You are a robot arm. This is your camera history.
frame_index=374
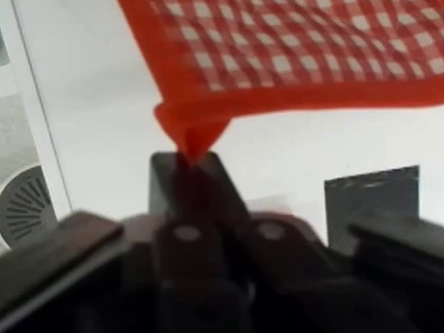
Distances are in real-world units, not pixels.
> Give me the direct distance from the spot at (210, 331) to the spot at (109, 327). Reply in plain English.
Roughly 3.2 cm in a straight line.
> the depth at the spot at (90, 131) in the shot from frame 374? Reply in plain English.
36.8 cm from the camera.
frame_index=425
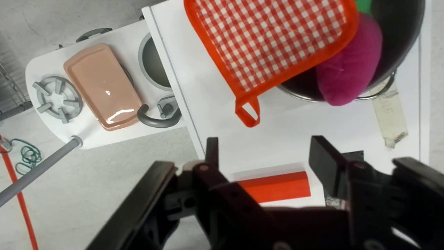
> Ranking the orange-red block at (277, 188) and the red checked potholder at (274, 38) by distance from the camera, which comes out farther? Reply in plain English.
The orange-red block, I'd say.
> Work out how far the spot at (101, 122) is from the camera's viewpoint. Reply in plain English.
The depth is 72.1 cm.
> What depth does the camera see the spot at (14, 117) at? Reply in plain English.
It's roughly 131.9 cm from the lens.
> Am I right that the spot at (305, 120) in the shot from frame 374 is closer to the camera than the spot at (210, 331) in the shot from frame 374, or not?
No
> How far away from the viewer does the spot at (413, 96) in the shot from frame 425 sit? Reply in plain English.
Around 25.7 cm.
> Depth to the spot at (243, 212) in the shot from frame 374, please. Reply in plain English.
Estimated at 14.3 cm.
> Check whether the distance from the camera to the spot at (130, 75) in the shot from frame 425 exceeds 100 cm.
No
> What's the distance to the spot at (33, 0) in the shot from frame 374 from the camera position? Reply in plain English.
The depth is 32.8 cm.
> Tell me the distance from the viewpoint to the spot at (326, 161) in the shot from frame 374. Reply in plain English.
I'd say 39.7 cm.
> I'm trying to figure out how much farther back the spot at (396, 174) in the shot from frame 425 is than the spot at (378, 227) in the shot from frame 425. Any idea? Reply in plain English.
4.1 cm more distance.
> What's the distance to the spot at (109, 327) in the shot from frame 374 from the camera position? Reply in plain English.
12.3 cm or so.
